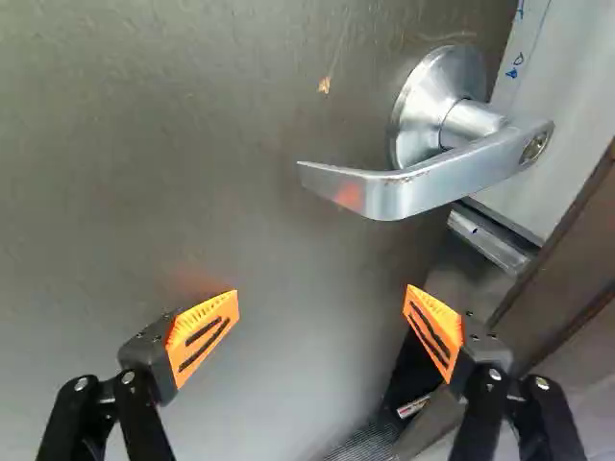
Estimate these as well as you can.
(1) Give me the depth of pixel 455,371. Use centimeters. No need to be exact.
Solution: 12
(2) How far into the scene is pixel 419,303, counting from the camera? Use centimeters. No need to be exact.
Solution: 16
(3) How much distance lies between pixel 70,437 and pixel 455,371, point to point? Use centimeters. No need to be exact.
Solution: 16
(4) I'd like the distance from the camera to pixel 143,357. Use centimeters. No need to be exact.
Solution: 10
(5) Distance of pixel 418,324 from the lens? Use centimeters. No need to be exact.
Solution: 16
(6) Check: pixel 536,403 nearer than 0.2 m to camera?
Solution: yes
